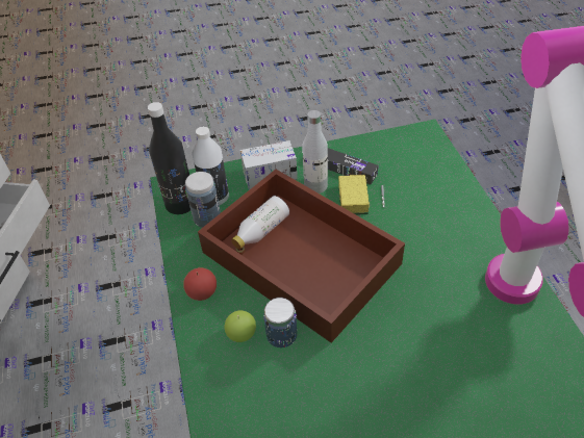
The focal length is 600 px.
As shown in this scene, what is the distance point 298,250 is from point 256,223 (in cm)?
11.5

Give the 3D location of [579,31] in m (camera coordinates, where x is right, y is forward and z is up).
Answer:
(0.464, 0.938, 0.303)

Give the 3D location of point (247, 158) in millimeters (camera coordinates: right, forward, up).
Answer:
(-111, 1499, 150)

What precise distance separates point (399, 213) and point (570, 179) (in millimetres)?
568

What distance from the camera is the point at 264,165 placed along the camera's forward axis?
148.9 cm

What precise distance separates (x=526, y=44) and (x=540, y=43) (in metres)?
0.047

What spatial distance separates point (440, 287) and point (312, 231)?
32.7cm

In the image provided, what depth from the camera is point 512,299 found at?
125.4cm

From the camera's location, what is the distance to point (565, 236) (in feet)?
3.721

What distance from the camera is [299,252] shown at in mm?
1390

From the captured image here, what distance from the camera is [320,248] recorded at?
1.395 metres

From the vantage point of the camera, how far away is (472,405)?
1.126 m

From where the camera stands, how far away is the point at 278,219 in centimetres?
141.2

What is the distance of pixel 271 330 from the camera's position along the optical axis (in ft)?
3.880

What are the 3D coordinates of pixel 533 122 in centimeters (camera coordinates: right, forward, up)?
(42.5, 102.9, 17.0)

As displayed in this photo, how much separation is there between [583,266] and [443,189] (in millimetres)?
643

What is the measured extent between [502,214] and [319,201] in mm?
424

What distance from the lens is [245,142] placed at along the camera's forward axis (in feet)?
8.974
